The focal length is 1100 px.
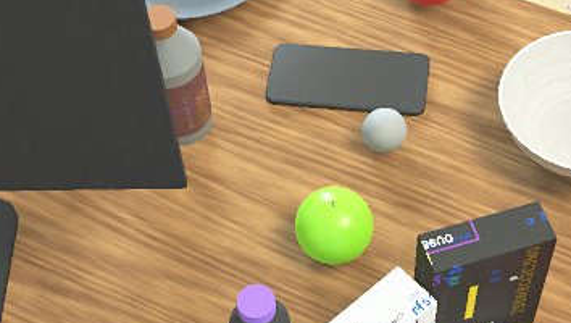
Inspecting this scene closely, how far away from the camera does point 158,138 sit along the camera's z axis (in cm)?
83.0

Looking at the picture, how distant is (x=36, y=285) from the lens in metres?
1.01

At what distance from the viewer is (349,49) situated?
1146 mm

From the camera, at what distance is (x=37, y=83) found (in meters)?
0.78

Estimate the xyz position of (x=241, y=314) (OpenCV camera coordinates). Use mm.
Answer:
(-35, 118, 853)

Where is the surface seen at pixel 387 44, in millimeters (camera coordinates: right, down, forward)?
(106, -121, 1157)

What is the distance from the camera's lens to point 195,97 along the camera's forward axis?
1.05 meters

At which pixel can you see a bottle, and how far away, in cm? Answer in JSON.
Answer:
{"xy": [183, 75], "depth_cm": 101.6}

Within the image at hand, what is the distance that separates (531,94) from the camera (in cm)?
108.7

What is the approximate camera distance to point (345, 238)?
0.96 m

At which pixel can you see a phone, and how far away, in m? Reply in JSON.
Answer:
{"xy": [347, 79], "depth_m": 1.122}

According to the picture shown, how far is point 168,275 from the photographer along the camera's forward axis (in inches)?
39.77
